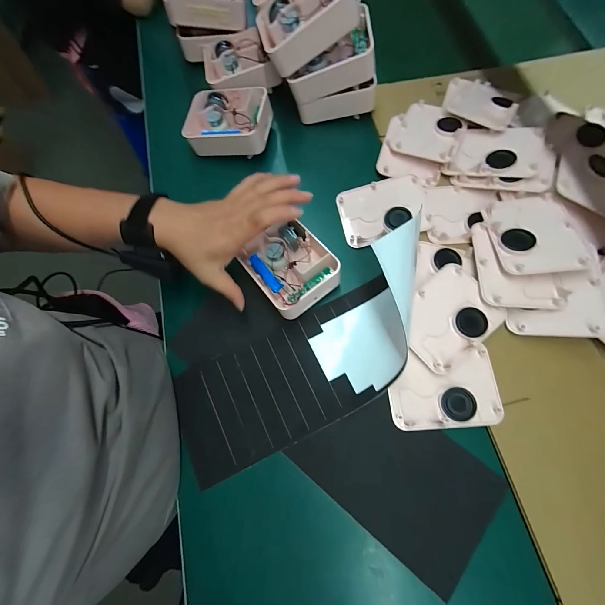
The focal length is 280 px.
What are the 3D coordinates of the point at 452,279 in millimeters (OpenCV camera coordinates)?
(199, -30, 370)

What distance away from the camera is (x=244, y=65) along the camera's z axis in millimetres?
482

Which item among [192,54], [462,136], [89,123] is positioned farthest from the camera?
[89,123]

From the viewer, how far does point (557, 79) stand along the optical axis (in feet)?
1.723

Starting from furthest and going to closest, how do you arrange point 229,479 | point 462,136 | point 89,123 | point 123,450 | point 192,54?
point 89,123, point 192,54, point 462,136, point 229,479, point 123,450

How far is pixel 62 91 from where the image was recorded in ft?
4.571

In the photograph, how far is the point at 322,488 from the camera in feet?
1.087

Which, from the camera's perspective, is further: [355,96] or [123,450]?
[355,96]

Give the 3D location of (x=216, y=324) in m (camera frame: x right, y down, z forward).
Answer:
(-0.127, 0.033, 0.418)

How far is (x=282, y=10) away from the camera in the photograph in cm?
38.6

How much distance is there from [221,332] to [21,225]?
0.251 m

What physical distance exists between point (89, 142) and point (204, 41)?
1.498 meters

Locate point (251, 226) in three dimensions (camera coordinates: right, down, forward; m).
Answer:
(-0.054, -0.080, 0.300)

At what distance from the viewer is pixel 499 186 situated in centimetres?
40.1

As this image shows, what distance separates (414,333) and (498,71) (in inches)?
20.22

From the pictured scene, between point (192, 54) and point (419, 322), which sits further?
point (192, 54)

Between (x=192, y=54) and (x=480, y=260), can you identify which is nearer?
(x=480, y=260)

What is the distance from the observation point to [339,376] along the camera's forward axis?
363 mm

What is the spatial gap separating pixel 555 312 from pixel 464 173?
22.8 cm

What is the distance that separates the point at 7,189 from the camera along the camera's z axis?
0.291 m

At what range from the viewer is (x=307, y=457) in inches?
13.42

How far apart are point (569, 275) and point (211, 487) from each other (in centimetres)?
50.3

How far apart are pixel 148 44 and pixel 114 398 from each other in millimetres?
677
